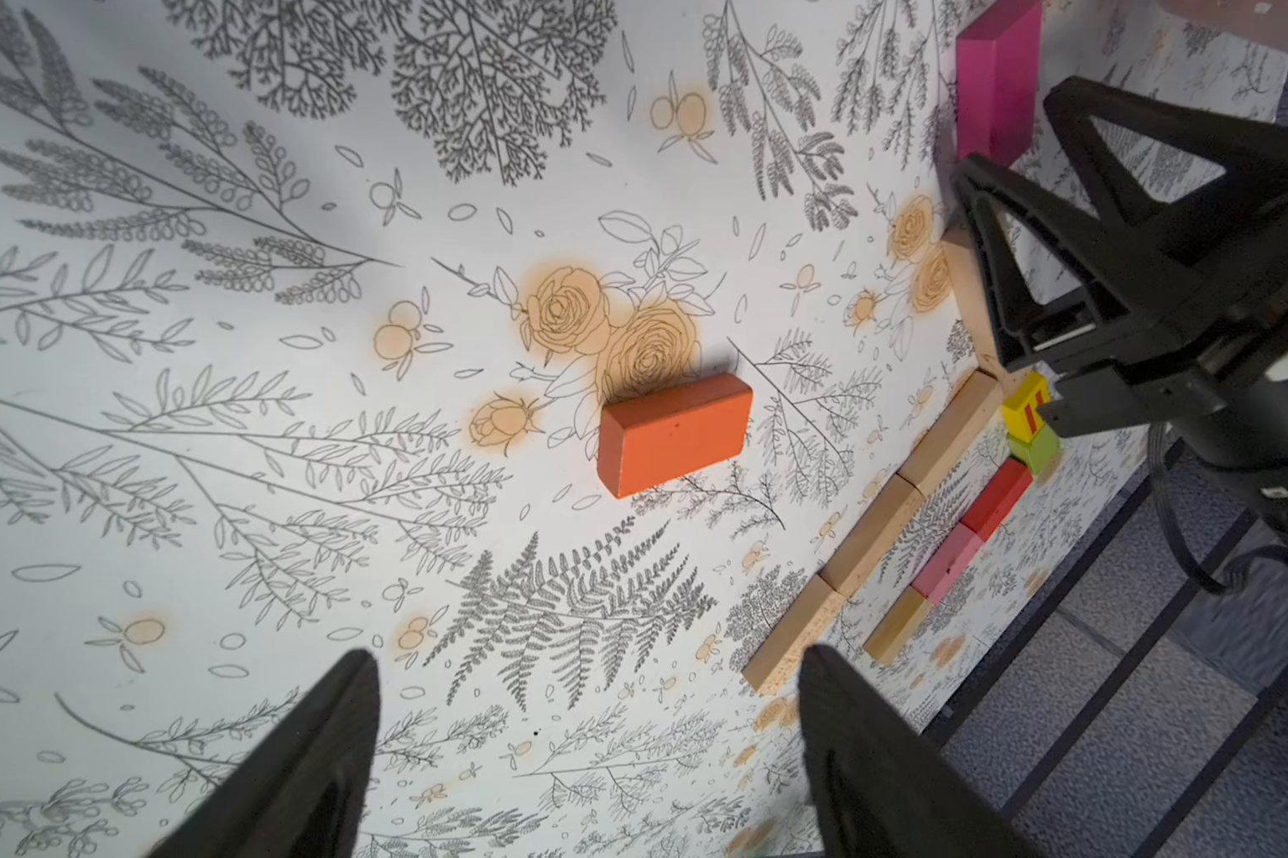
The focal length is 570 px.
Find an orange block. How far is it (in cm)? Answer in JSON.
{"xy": [676, 429], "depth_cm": 20.2}
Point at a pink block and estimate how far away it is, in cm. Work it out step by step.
Pixel: (956, 552)
Edges: (923, 595), (972, 531)
Size in the image = √((972 − 923)² + (595 − 531)²) = 81 px
Actual size ≈ 5.9 cm
Distance = focal length × actual size / size in the image = 570 × 5.9 / 81 = 41.5 cm
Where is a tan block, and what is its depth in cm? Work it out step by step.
Pixel: (816, 604)
Edges: (755, 689), (831, 587)
Size in the image = √((831 − 755)² + (689 − 587)²) = 127 px
Actual size ≈ 7.4 cm
Distance = focal length × actual size / size in the image = 570 × 7.4 / 127 = 33.2 cm
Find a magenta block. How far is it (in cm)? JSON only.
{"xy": [1001, 42], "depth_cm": 20.4}
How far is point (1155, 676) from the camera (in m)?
0.643
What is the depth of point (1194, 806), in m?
0.582
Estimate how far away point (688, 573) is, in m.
0.274
